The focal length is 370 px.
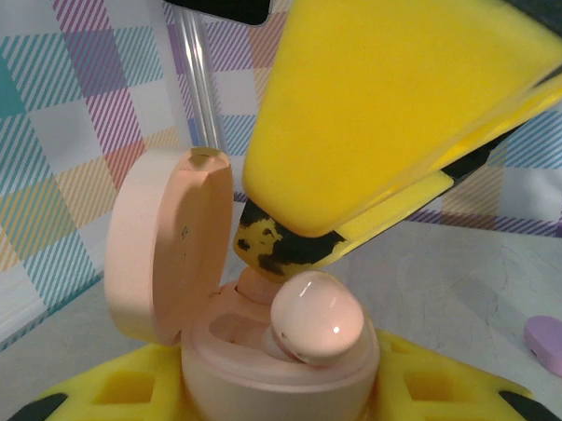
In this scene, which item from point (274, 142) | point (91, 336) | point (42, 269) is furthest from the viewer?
point (42, 269)

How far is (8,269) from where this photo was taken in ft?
1.52

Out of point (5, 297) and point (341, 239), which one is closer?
point (341, 239)

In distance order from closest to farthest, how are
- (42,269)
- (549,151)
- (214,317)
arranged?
(214,317)
(42,269)
(549,151)

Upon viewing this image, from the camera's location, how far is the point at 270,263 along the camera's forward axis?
80 millimetres

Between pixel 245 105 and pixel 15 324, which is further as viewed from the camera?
pixel 245 105

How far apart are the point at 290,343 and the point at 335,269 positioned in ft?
1.54

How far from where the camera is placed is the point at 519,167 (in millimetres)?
578

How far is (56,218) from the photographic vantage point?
20.31 inches

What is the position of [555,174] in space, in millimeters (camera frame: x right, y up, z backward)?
(424, 55, -562)

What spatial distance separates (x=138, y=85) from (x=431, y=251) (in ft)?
1.81

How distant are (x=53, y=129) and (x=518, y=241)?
680 millimetres

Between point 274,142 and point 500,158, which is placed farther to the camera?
point 500,158

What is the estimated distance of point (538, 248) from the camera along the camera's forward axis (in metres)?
0.51

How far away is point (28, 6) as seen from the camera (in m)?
0.46

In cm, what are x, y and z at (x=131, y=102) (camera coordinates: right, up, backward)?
(-25.4, 18.3, -62.0)

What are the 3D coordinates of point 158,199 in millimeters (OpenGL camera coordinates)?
(-19, 2, -56)

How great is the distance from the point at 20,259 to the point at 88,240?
0.332ft

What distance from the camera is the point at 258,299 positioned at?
0.268 feet

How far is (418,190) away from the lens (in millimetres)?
95

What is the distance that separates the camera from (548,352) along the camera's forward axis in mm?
332

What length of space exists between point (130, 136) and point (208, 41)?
0.25 m

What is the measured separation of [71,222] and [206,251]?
0.54 meters
